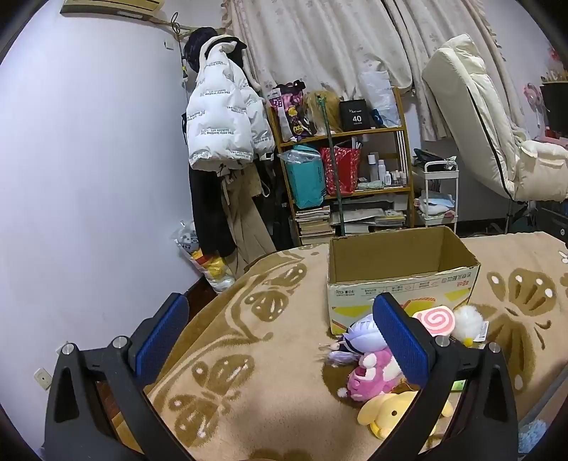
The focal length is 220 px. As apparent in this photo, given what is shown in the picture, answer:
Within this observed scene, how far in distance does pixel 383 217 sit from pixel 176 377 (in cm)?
117.7

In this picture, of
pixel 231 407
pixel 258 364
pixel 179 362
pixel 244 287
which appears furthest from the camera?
pixel 244 287

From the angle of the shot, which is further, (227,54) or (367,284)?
(227,54)

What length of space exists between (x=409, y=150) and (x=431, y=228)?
2.575ft

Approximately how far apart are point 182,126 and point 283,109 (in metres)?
0.666

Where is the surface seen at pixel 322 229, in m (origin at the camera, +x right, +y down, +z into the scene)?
(0.232, -0.010, 1.205)

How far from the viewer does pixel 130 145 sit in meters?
0.862

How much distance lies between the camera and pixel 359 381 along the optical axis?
207mm

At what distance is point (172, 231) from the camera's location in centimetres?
111.7

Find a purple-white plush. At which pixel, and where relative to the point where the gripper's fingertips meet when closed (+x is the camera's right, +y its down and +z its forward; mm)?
(355, 337), offset (90, 93, 100)

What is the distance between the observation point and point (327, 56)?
3.203ft

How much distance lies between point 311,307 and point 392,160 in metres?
1.155

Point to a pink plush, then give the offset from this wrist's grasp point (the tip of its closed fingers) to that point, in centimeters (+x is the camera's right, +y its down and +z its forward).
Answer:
(369, 376), offset (10.7, 13.9, 7.4)

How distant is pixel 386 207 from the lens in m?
1.154

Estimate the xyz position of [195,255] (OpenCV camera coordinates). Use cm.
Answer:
(-45.6, 13.1, 110.9)

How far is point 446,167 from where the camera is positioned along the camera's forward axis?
785 millimetres

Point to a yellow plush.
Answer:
(391, 415)

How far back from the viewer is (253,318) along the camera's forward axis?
420mm

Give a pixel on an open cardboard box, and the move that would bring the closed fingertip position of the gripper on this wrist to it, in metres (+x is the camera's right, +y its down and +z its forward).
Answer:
[401, 280], offset (0.159, 0.030, 0.121)

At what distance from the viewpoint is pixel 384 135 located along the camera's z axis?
1.155 m

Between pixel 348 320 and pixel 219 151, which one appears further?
pixel 219 151
